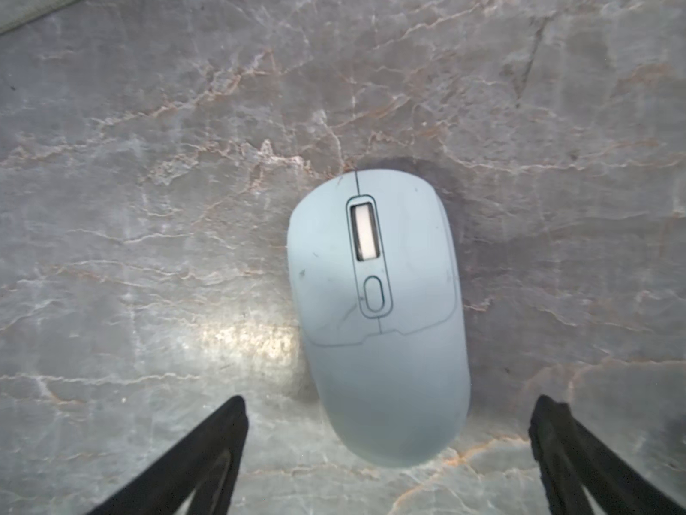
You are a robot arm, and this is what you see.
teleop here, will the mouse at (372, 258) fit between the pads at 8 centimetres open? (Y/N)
Y
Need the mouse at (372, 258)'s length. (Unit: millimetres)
94 millimetres
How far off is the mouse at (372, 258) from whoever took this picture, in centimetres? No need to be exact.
9 centimetres
